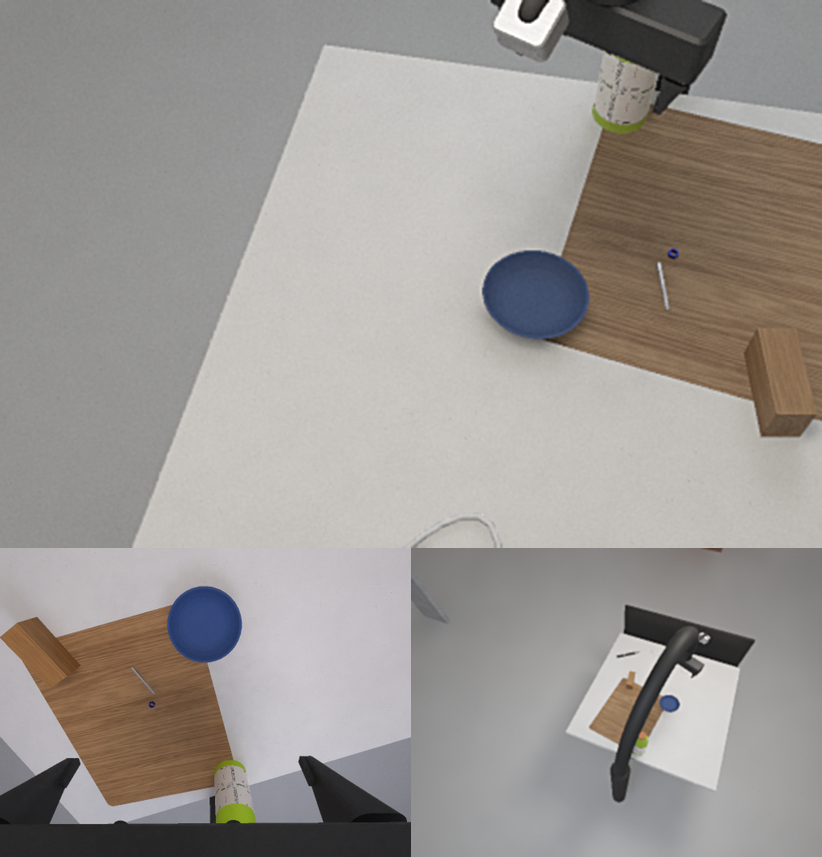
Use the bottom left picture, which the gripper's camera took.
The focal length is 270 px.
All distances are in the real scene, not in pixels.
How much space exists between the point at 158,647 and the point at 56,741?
263 mm

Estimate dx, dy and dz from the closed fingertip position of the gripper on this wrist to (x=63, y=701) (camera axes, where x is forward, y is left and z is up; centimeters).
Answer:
(31.6, 23.1, 2.9)

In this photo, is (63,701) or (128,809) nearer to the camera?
(63,701)

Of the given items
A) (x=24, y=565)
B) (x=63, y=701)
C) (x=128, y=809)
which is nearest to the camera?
(x=24, y=565)

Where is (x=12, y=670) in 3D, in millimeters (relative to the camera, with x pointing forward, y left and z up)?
(421, 306, 50)

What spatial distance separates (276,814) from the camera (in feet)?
4.890

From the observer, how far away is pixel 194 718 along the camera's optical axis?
0.460 m

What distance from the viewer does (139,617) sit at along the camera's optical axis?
38.4 cm

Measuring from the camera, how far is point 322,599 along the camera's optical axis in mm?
373

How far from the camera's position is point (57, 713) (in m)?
0.456

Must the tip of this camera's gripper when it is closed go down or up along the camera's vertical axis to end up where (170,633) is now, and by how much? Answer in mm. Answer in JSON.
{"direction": "up", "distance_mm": 125}

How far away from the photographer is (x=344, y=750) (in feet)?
1.614

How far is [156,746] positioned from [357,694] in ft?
1.170

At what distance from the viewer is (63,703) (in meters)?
0.448

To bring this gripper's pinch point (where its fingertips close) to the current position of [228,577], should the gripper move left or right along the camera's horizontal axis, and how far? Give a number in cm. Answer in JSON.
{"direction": "right", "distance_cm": 3.9}

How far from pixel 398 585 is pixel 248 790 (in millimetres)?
374

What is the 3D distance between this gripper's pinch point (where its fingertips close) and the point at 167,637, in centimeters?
29.9

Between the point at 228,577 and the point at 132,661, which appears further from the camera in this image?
the point at 132,661

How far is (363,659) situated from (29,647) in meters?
0.487

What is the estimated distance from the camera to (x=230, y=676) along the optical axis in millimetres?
425

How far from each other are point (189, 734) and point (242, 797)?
0.459ft

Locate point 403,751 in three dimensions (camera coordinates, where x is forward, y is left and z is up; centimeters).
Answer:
(129.2, -96.2, -23.6)

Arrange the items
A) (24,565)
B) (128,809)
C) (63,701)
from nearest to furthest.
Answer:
(24,565) < (63,701) < (128,809)

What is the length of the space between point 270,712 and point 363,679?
156 millimetres

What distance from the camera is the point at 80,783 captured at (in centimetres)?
52.9

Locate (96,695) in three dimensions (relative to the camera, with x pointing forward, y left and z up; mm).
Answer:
(441, 180, 11)
